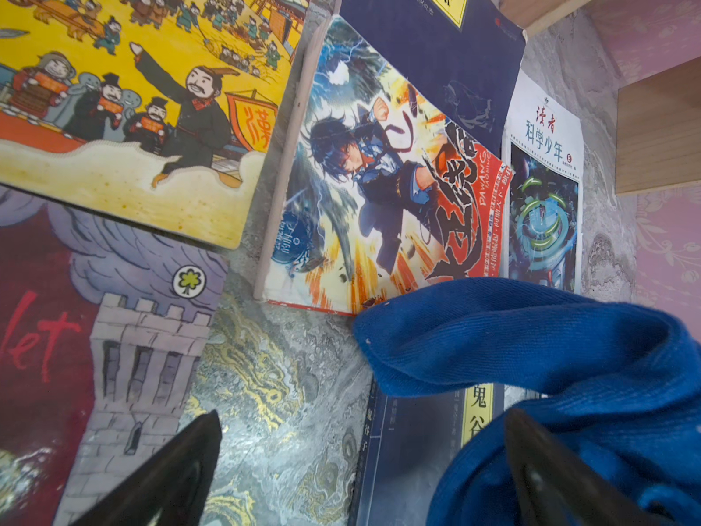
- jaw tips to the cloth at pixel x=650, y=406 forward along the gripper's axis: 1.2 cm.
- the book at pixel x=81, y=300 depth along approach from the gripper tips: 3.0 cm.
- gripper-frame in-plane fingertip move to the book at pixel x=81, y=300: Left 10.6 cm, up 2.5 cm.
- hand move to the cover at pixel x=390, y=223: Right 1.8 cm, up 1.9 cm, forward 12.0 cm.
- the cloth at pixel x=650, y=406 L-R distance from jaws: Right 10.7 cm.
